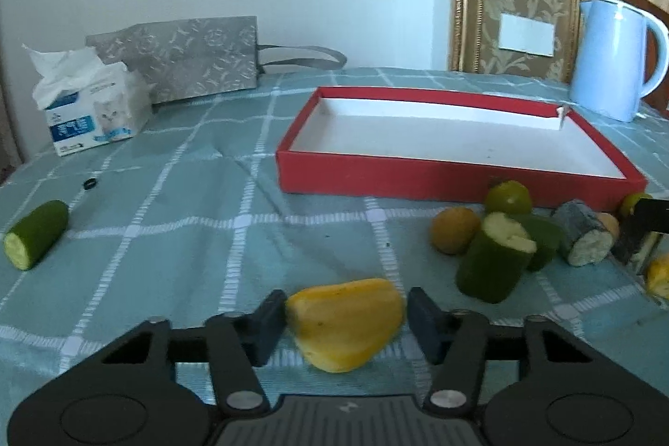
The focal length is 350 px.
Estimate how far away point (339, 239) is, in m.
0.217
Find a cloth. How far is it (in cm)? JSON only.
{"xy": [187, 229], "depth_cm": 22.2}
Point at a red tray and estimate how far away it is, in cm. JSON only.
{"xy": [437, 145], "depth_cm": 33.0}
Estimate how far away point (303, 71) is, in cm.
61.4
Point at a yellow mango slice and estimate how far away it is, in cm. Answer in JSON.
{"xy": [339, 326], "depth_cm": 12.6}
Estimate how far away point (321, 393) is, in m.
0.130
